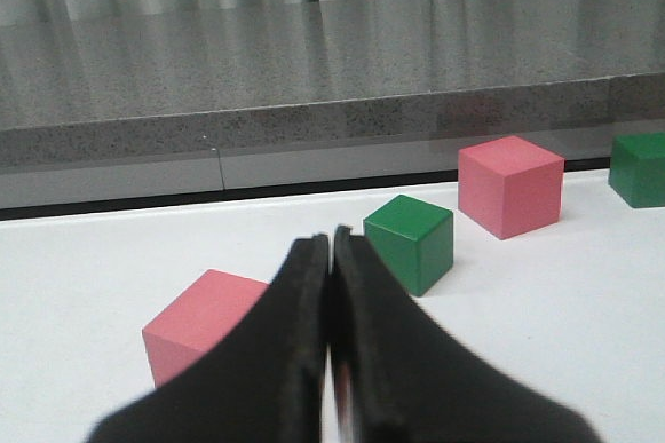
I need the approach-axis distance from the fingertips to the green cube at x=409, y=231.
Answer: It's 24.9 cm.
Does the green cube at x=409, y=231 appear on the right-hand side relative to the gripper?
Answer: Yes.
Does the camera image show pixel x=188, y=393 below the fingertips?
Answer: Yes.
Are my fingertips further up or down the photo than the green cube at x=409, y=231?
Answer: In the photo, the fingertips appear further down.
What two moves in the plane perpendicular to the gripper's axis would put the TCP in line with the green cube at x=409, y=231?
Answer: Shift 6.0 cm to the right and 12.2 cm down.
